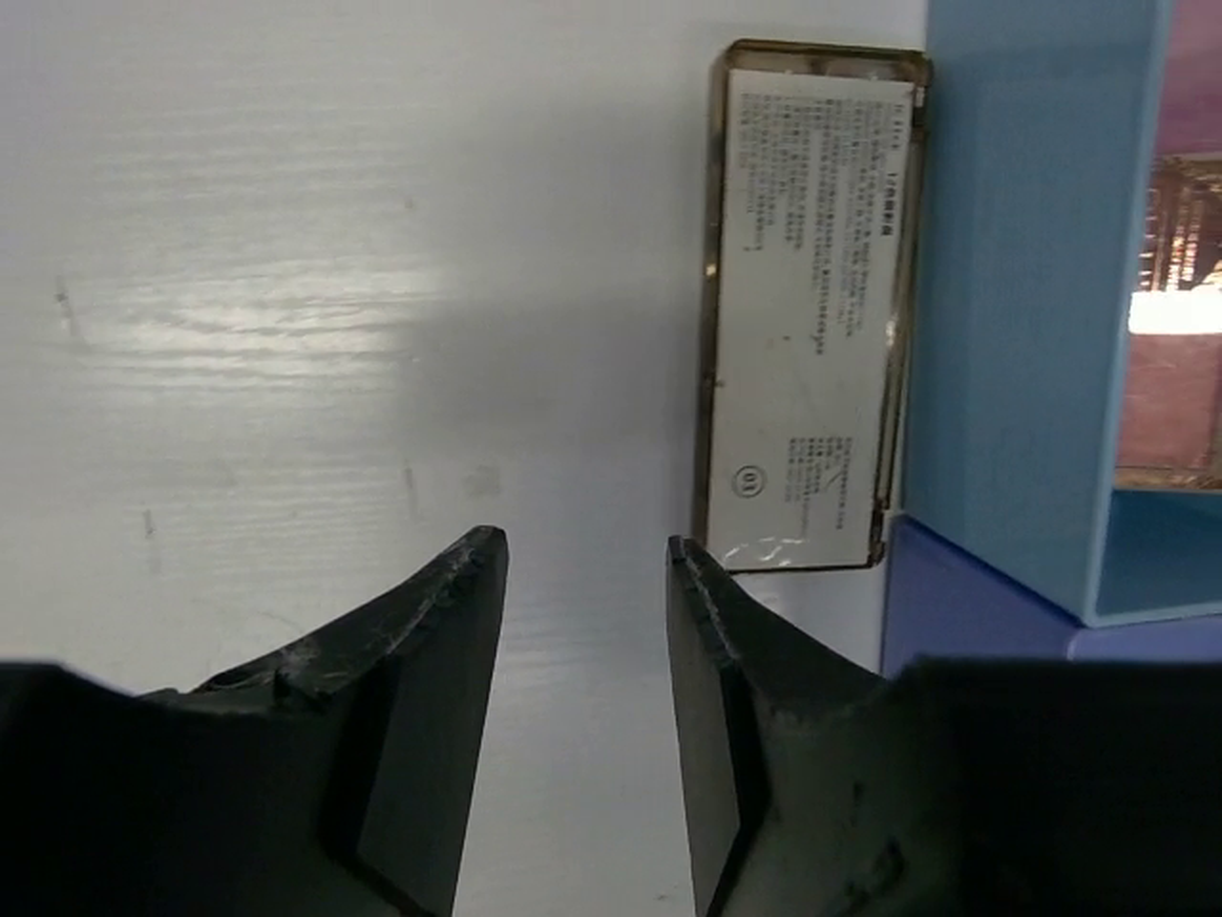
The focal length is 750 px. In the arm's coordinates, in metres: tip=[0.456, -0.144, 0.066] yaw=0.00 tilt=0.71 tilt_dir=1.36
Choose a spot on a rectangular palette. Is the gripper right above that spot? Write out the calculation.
Rectangular palette: at (810, 306)
Where the gripper would land: (556, 494)
Offset right in the image ≈ 0.061 m
Offset up in the image ≈ 0.049 m
Image right, in the arm's axes = (cos(yaw), sin(yaw)) = (cos(0.00), sin(0.00)) = (1.000, 0.000)
Image up, in the arm's axes = (-sin(yaw), cos(yaw)) = (0.000, 1.000)
Move = offset right * image right + offset up * image up = 0.061 * (1.000, 0.000) + 0.049 * (0.000, 1.000) = (0.061, 0.049) m
Goal = tip + move = (0.456, -0.144) + (0.061, 0.049) = (0.517, -0.095) m
Distance to move = sqrt(0.061^2 + 0.049^2) = 0.078 m
Lined up (within 0.02 m)? 0.078 >= 0.02, so no
